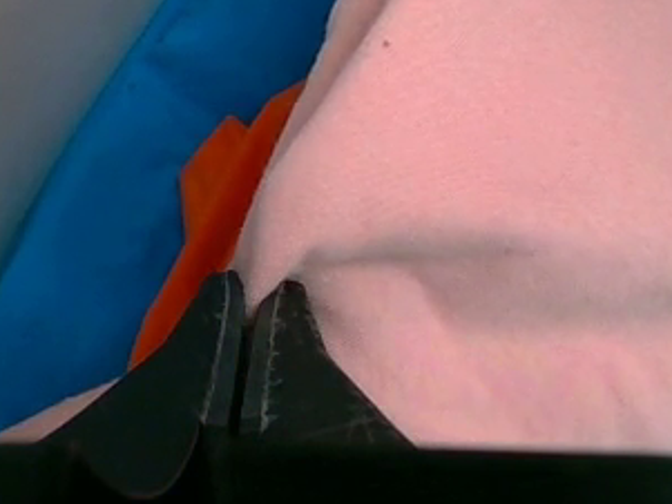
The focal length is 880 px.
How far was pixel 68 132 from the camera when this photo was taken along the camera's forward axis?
0.870ft

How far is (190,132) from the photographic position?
264mm

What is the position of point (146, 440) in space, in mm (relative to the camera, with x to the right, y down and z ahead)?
(-17, 17, 80)

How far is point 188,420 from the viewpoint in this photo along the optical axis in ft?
0.283

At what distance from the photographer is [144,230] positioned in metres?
0.260

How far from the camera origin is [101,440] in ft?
0.262

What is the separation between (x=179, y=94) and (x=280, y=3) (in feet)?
0.141

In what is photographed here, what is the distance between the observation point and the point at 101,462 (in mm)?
74

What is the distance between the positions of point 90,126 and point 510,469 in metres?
0.246

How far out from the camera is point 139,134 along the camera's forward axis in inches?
10.29

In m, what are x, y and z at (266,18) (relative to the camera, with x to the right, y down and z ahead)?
(-0.022, -0.073, 0.269)

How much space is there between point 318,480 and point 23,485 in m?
0.012

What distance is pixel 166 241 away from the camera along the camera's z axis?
10.29 inches

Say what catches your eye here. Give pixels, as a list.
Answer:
- salmon shirt [641, 237]
